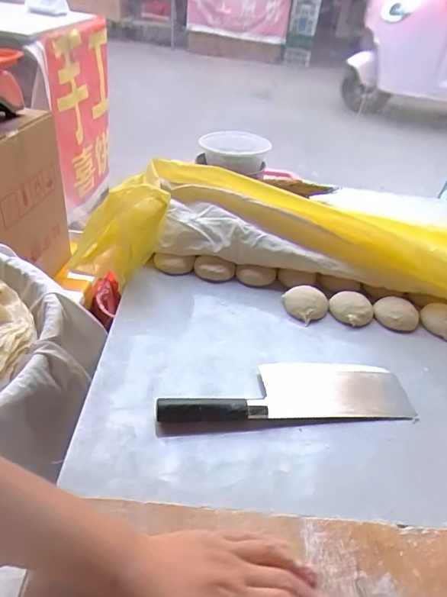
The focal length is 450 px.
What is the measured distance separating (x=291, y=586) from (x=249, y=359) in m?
0.268

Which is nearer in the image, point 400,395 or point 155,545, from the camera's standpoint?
point 155,545

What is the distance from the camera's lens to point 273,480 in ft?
1.405

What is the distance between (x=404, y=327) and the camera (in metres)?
0.629

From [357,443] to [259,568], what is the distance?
0.190 metres

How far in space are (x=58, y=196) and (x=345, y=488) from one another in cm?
93.0

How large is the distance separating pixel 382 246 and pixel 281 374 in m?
0.285

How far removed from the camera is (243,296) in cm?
66.0

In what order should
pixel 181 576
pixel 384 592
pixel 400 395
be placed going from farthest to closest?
pixel 400 395 > pixel 384 592 > pixel 181 576

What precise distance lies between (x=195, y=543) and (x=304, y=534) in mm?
102

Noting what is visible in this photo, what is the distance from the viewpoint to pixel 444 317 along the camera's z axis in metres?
0.634

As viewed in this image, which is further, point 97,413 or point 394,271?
point 394,271

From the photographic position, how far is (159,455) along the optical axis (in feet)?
1.448

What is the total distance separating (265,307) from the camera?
2.112 ft

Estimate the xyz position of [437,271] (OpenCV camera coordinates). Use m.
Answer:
(0.312, -0.039, 0.651)

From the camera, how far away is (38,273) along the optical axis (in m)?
0.769

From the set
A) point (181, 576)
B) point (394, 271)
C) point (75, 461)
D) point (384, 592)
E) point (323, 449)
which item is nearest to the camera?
point (181, 576)

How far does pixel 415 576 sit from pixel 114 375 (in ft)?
1.142

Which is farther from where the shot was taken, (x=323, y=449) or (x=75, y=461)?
(x=323, y=449)

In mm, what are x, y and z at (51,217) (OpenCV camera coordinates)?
(-435, -203, 1130)

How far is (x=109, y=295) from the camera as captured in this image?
1218 millimetres

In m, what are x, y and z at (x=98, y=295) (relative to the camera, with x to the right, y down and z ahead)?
(-0.334, -0.009, 1.192)

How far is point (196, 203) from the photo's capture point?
716mm
